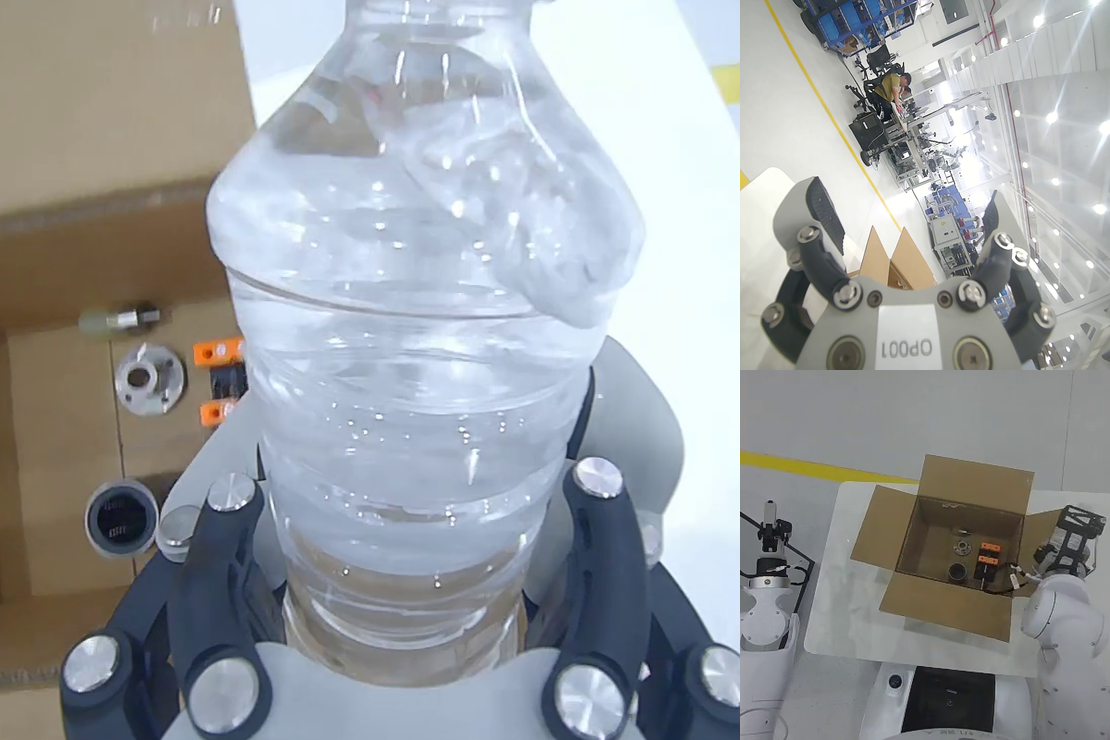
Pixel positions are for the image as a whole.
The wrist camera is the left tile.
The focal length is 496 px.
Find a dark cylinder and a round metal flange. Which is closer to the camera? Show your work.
Dark cylinder: pixel (119, 522), depth ≈ 35.3 cm
Round metal flange: pixel (148, 382), depth ≈ 39.6 cm
Depths: 35.3 < 39.6
Answer: dark cylinder
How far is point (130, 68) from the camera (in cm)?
23.4
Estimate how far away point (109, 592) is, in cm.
37.3
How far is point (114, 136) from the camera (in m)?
0.24
